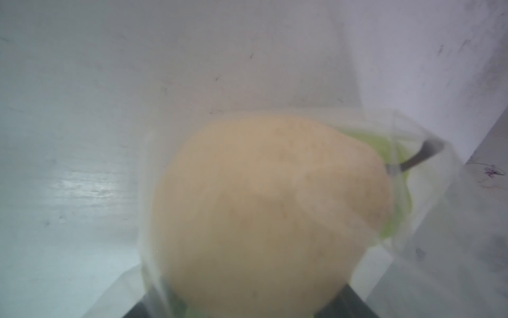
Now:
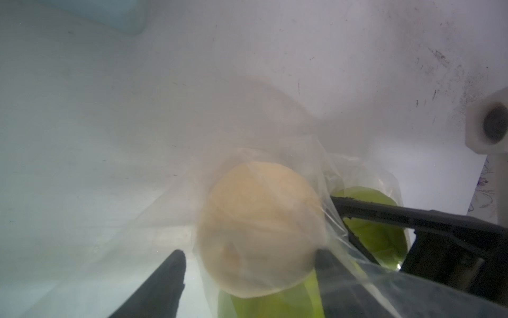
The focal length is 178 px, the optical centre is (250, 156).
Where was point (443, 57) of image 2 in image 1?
out of view
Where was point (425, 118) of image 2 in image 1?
[442, 77]
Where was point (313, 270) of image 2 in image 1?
moved
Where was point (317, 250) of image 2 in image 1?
moved
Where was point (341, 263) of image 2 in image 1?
moved
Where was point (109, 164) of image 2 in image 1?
out of view
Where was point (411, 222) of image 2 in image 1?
moved
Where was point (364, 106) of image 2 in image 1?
[376, 27]
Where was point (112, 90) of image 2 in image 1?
out of view
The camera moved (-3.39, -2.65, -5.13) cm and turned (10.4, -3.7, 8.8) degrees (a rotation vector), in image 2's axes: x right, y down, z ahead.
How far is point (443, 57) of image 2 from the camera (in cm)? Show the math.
Match in image 1: out of view, so can't triangulate
Depth ≈ 23.3 cm
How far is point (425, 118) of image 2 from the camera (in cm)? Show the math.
Match in image 1: (442, 77)
Lens distortion: small
Corrected for the turn = (442, 77) rotated by (-10.4, 3.7, -8.8) degrees = (440, 81)
Disparity in y = 81 - 118 = -37 px
Pixels from centre = 81 - 156 = -75 px
Depth = (focal length · move down - pixels from centre · move ahead) / disparity = (178 · (-2.65) - (-75) · (-5.13)) / (-37) = (-471.7 - 384.75) / (-37) = -856.45 / (-37) = 23.1 cm
